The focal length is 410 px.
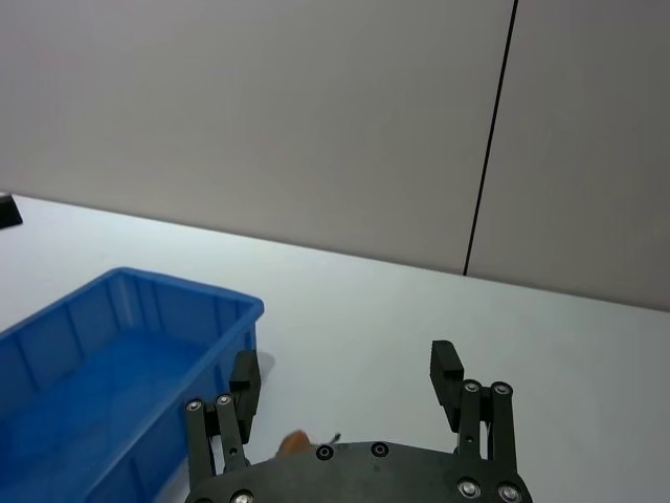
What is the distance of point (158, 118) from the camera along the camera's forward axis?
640mm

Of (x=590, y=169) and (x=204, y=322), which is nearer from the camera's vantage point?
(x=204, y=322)

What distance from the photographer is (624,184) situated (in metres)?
0.468

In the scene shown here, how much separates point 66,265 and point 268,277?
28.9cm

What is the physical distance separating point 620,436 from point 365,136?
425 mm

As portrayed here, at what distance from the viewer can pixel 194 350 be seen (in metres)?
0.426

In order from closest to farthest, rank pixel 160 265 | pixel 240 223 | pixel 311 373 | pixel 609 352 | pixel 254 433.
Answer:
pixel 254 433 < pixel 311 373 < pixel 609 352 < pixel 160 265 < pixel 240 223

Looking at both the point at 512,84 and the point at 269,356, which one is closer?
the point at 269,356

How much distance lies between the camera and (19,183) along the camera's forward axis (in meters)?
0.808

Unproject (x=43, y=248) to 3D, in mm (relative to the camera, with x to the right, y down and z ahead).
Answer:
(-438, -5, 618)

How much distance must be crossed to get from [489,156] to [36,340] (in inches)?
20.31

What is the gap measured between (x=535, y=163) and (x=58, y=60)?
72.8 cm

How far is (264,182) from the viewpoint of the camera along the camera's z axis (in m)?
0.634

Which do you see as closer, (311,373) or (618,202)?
(311,373)

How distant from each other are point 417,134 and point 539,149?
0.147 meters

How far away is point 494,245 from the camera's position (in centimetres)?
55.6

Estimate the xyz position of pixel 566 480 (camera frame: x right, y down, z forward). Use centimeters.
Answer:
(17.8, 17.4, 31.1)

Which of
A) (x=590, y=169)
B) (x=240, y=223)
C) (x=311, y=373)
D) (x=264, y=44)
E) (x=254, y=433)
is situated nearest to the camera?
(x=254, y=433)

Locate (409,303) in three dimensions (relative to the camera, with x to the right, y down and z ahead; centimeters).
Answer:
(9.7, 6.5, 52.0)

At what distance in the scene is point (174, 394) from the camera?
0.282 meters

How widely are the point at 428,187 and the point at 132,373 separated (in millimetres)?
413

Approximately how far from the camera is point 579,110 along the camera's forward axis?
1.489 ft

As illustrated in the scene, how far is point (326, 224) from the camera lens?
2.070 feet
